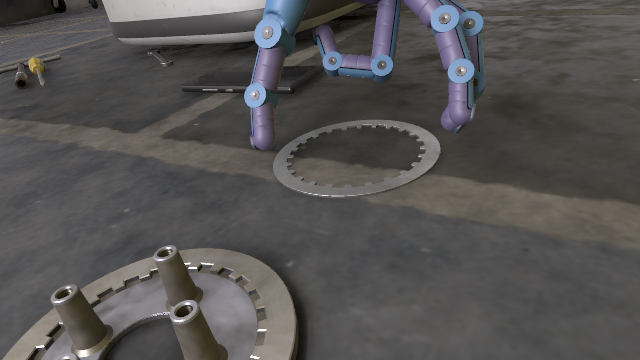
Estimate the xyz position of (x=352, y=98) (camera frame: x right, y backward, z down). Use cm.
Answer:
(2.9, -38.2, -7.3)

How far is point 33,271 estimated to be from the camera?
0.724 feet

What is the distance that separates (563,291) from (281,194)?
0.15m

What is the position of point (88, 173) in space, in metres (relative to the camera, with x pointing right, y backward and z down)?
(-0.176, -0.323, -0.005)

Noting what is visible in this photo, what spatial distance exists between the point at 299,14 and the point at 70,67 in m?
0.65

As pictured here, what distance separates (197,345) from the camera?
0.456 feet

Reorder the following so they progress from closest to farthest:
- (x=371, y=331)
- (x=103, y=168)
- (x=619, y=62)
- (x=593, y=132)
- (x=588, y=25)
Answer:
1. (x=371, y=331)
2. (x=593, y=132)
3. (x=103, y=168)
4. (x=619, y=62)
5. (x=588, y=25)

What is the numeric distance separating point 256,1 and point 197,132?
0.919ft

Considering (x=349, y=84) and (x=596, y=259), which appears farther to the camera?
(x=349, y=84)

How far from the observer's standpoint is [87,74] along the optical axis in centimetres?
67.3

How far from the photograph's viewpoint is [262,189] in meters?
0.26

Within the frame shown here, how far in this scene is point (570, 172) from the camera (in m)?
0.23

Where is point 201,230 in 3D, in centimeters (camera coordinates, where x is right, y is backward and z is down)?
(-6.4, -23.0, 2.7)

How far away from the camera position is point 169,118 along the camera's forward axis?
0.41 meters

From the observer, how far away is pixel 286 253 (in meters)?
0.20

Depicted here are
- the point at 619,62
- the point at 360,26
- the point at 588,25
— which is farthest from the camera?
the point at 360,26

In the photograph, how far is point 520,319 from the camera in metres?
0.15

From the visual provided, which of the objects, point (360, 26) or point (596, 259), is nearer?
point (596, 259)

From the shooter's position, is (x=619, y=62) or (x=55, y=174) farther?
(x=619, y=62)

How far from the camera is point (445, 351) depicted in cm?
14.3

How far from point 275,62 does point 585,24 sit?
0.40 meters

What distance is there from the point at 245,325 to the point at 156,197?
0.463ft
